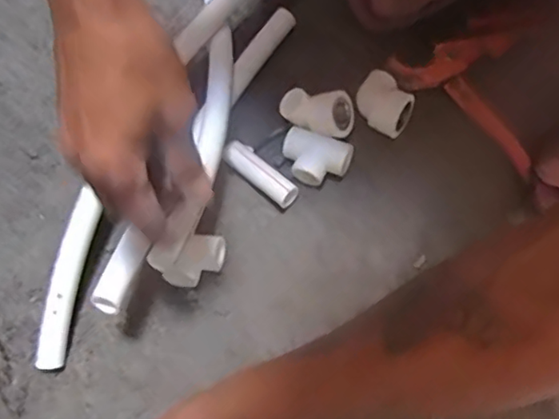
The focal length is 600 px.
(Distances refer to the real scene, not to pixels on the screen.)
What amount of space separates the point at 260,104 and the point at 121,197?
10.16 inches

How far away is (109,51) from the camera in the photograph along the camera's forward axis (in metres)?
0.282

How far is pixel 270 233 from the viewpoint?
495mm

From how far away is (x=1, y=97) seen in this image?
1.874ft

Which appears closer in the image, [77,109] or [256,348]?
[77,109]

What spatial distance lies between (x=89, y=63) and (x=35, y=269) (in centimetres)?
28.0

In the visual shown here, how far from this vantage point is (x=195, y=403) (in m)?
0.366

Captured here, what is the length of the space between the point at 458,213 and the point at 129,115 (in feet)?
0.987

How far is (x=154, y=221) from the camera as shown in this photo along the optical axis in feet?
1.101

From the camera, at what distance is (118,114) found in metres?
0.292

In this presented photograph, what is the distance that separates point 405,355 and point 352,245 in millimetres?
215

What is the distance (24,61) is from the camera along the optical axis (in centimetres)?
58.5

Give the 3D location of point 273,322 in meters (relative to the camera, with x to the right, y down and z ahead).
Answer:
(-0.005, 0.090, 0.476)

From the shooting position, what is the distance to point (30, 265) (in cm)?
50.9

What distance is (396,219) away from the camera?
0.495 metres

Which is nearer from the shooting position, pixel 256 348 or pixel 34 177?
pixel 256 348

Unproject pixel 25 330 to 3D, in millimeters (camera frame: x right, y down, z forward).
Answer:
(-202, 96, 481)

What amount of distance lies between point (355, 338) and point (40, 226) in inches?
12.84

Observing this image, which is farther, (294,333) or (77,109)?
(294,333)

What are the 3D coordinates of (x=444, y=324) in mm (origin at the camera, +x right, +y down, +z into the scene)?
(75, 52, 270)

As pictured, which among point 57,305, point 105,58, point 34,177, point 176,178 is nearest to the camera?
point 105,58

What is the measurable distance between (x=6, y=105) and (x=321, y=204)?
0.313 metres

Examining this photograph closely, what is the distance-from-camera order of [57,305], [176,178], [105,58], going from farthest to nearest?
[57,305]
[176,178]
[105,58]
